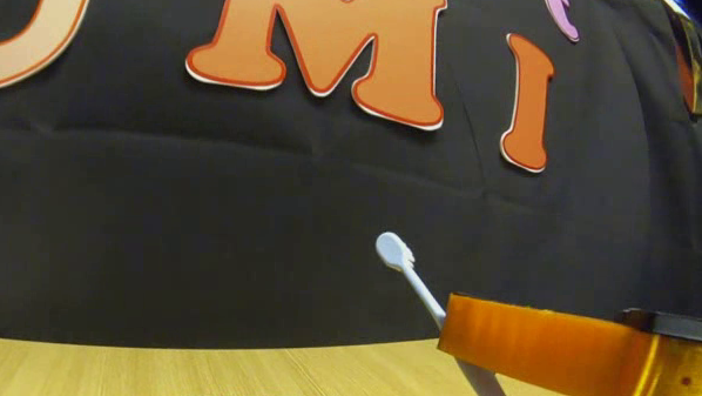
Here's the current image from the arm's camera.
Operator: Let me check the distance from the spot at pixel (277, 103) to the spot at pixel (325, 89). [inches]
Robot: 2.8 in
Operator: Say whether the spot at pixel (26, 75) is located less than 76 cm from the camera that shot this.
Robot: yes
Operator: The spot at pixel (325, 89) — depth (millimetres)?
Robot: 491 mm
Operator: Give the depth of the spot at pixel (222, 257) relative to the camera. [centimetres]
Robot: 45.2 cm
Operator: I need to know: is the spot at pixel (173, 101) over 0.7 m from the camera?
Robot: no
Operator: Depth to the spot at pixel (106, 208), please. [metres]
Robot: 0.378 m
